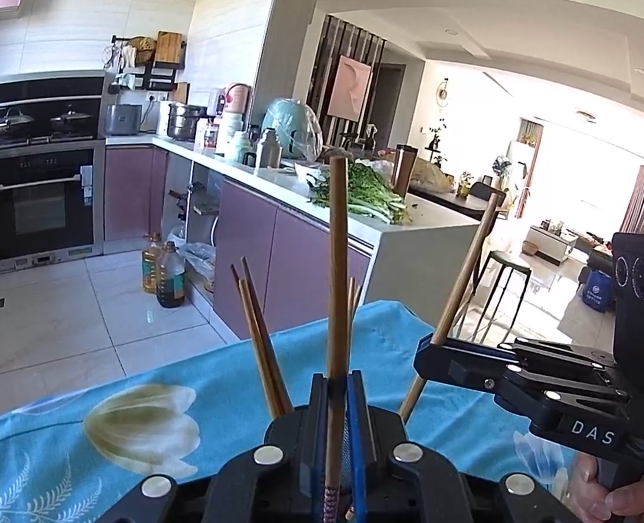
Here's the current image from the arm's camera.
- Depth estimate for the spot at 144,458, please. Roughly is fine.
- Approx. 0.3 m.
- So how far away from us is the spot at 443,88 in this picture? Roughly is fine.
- Approx. 4.3 m.
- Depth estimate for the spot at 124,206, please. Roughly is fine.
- Approx. 2.1 m.
